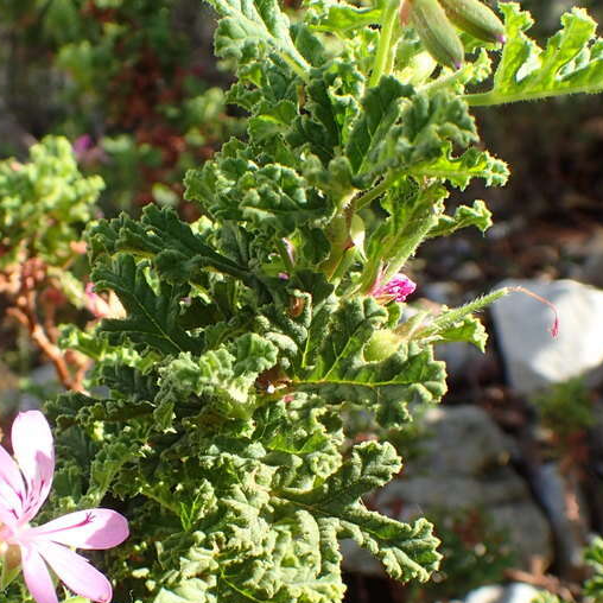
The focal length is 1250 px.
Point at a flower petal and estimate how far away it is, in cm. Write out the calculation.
Location: (33, 457)
Edge pixels: (31, 411), (33, 515)
Span in pixels = √((33 - 31)² + (515 - 411)²) = 104 px
Real span ≈ 1.8 cm
Depth = focal length × real span / span in pixels = 1250 × 1.8 / 104 = 21.6 cm
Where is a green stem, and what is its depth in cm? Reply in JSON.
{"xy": [386, 39], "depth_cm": 21.3}
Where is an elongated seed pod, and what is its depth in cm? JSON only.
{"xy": [467, 11], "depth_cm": 20.6}
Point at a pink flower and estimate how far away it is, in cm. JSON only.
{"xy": [21, 506], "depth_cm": 21.4}
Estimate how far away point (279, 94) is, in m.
0.212
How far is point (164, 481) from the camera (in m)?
0.222
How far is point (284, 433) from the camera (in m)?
0.220
